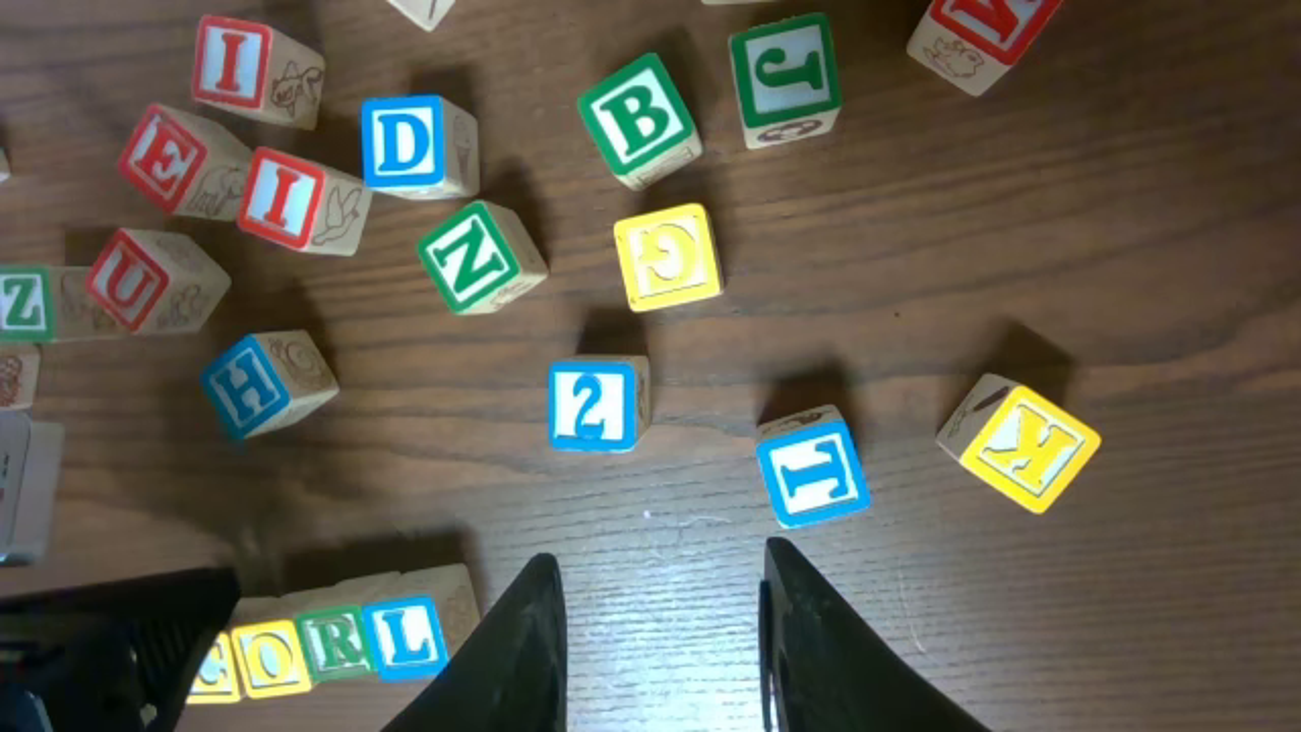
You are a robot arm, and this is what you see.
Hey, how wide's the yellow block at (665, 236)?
1.2 inches

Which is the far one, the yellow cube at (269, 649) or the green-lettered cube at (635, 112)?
the yellow cube

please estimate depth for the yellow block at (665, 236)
8.3 inches

